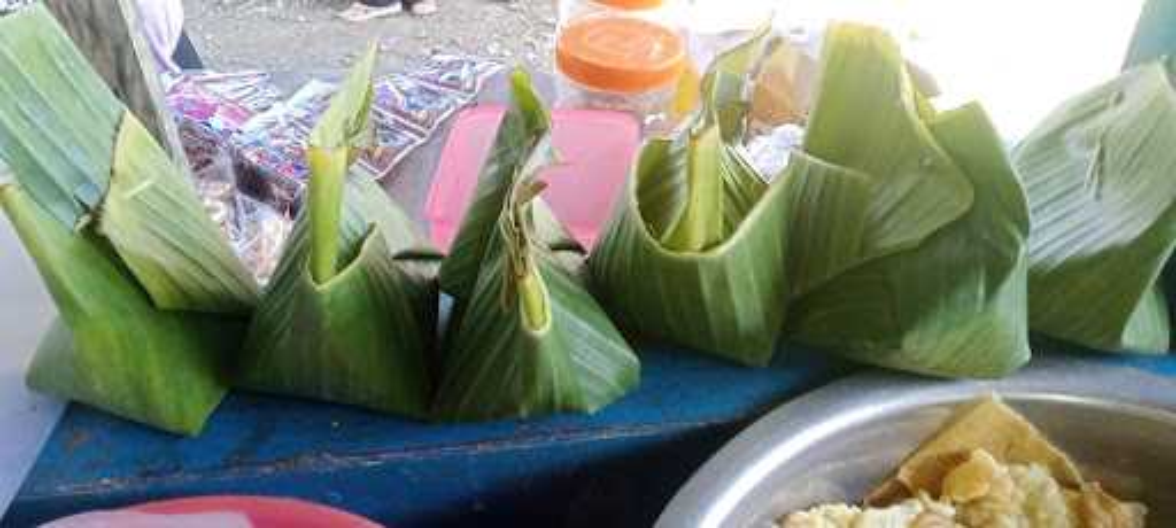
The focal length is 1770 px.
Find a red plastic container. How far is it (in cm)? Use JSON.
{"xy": [568, 182], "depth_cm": 137.0}
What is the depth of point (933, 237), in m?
1.062
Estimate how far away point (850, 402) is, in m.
1.105
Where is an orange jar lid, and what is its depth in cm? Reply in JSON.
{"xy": [621, 53], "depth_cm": 140.8}
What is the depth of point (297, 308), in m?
1.041
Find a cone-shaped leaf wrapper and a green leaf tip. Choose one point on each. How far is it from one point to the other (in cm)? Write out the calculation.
Cone-shaped leaf wrapper: at (347, 283), depth: about 103.5 cm
Green leaf tip: at (336, 161), depth: about 98.6 cm
Offset in the image plane: about 6.8 cm
Depth offset = 103.5 - 98.6 = 4.9 cm
Distance = sqrt(offset in the image plane^2 + depth offset^2) = sqrt(6.8^2 + 4.9^2) = 8.4 cm
